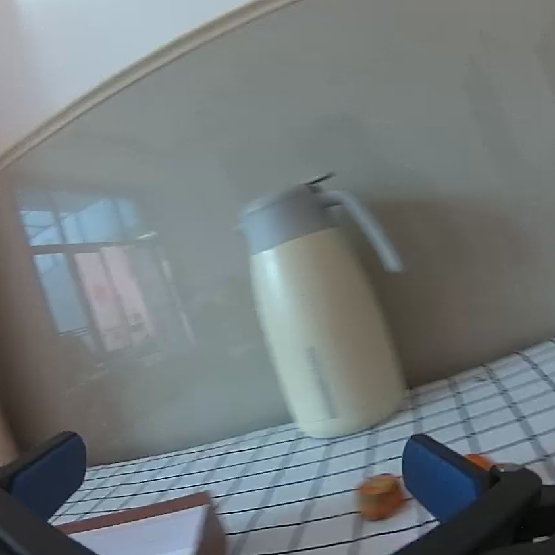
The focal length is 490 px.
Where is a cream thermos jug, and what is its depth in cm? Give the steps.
Position in the image: (336, 363)
Edges: (308, 183), (357, 429)
Apparent size = sqrt((357 - 308)^2 + (429 - 183)^2) = 251 px
Physical size ≈ 26.2 cm
Distance from the camera = focal length * physical size / apparent size = 490 * 26.2 / 251 = 51.1 cm
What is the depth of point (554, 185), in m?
0.499
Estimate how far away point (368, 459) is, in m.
0.420
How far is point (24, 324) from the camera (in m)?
0.769
